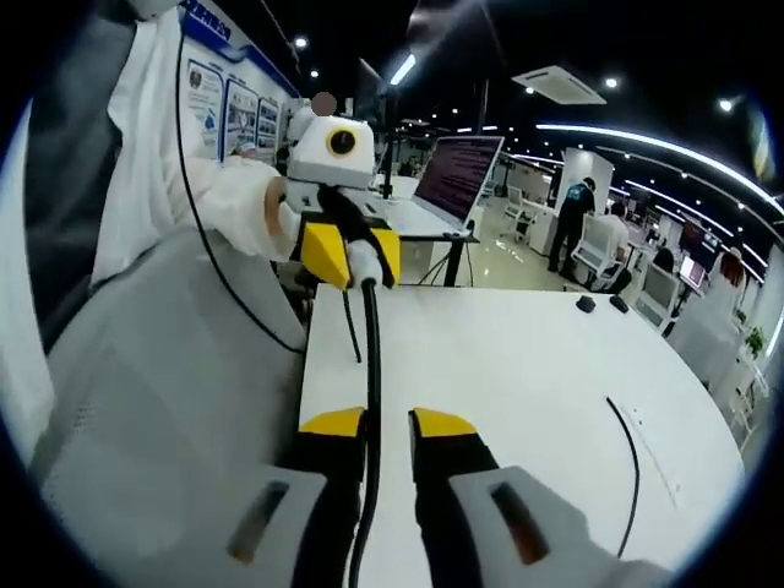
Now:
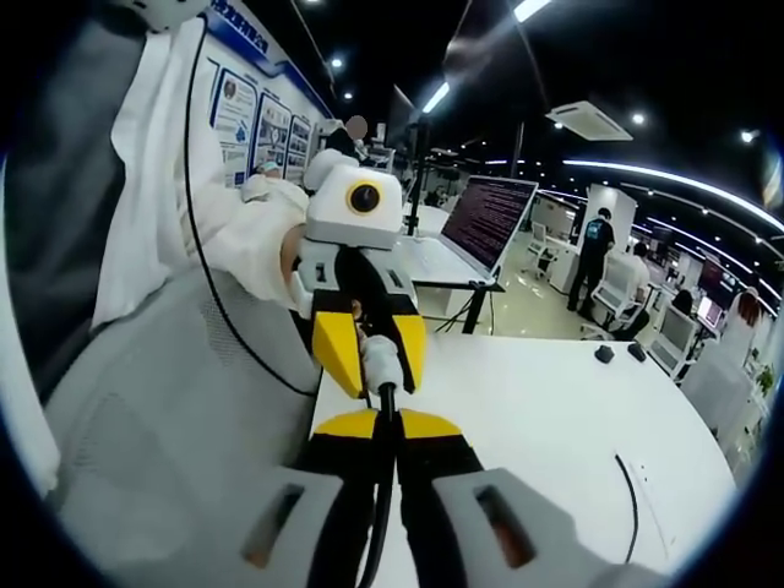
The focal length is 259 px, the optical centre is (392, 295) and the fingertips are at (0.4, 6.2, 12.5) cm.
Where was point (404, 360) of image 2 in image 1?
[384, 261]
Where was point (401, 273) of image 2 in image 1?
[373, 206]
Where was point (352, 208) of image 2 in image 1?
[331, 151]
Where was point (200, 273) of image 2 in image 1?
[189, 233]
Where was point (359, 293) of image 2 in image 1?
[340, 215]
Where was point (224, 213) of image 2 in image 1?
[208, 178]
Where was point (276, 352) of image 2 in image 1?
[264, 309]
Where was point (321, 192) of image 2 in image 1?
[304, 139]
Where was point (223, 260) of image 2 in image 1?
[210, 218]
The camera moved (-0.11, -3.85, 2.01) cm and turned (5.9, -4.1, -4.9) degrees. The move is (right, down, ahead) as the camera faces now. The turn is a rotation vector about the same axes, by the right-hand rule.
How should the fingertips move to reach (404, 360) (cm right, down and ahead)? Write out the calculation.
In image 1: (384, 261)
Lens distortion: small
With the camera's turn undone = (384, 261) rotated by (-5.9, 4.1, 4.9) degrees = (404, 288)
Shift in y = 288 - 360 = -72 px
Pixels from centre = 288 - 295 = -7 px
Depth = (focal length * move down - pixels from centre * move ahead) / shift = (259 * (-3.85) - (-7) * 2.01) / (-72) = (-997.15 - (-14.07)) / (-72) = -983.08 / (-72) = 13.7 cm
Right of the camera = (x - centre x) * depth / focal length = (404 - 392) * 13.7 / 259 = 0.6 cm
Down from the camera = (y - centre y) * depth / focal length = (360 - 295) * 13.7 / 259 = 3.4 cm
From the fingertips = (right, down, depth) - fingertips = (0.6, 3.4, 13.7) - (0.4, 6.2, 12.5) = (0.2, -2.8, 1.2) cm
Is that point where the fingertips would close? no
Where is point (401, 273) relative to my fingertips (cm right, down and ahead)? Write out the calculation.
In image 1: (373, 206)
Lens distortion: too large to triangulate
Estimated depth ≈ 19.1 cm
Right of the camera = (x - centre x) * depth / focal length = (401 - 392) * 19.1 / 259 = 0.7 cm
Down from the camera = (y - centre y) * depth / focal length = (273 - 295) * 19.1 / 259 = -1.6 cm
From the fingertips = (right, down, depth) - fingertips = (0.7, -1.6, 19.1) - (0.4, 6.2, 12.5) = (0.3, -7.8, 6.6) cm
Is that point where the fingertips would close? no
